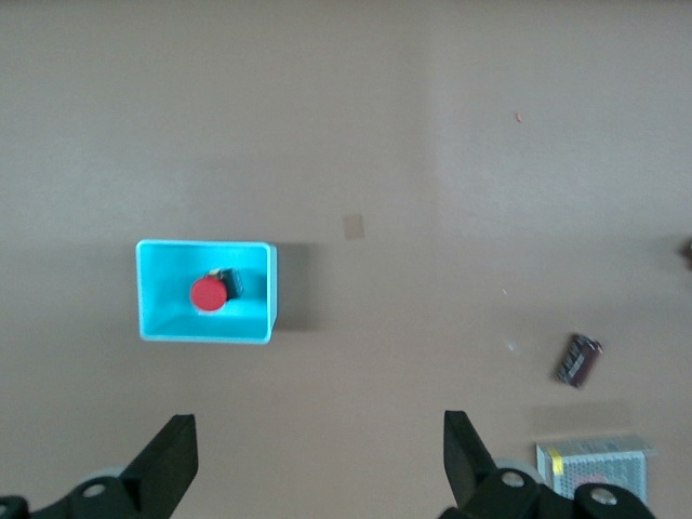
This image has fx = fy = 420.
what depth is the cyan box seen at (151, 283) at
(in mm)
Depth: 469 mm.
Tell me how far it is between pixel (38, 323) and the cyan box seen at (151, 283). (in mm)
192 mm
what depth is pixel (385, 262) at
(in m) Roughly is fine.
Its depth is about 0.51 m.
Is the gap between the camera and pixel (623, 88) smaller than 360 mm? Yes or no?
No.
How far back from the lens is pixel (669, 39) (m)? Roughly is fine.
0.47 m.
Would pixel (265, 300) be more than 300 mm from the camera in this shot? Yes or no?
Yes.
